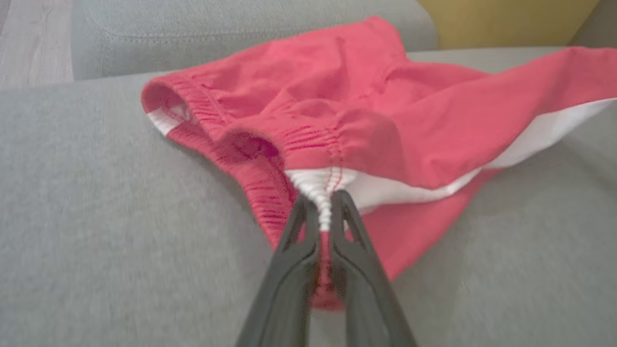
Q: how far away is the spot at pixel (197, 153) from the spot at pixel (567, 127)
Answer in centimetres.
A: Around 25.2 centimetres.
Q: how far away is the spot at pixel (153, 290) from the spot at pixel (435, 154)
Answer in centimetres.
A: Around 16.7 centimetres.
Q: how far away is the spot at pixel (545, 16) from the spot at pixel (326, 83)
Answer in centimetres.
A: Around 56.3 centimetres.
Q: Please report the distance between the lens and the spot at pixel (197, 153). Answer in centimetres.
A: Around 21.3 centimetres.
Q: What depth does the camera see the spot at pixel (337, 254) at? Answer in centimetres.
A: Around 8.0 centimetres.
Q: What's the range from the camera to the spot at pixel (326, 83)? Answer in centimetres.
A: Around 24.0 centimetres.
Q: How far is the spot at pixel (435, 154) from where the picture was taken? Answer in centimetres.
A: Around 19.9 centimetres.
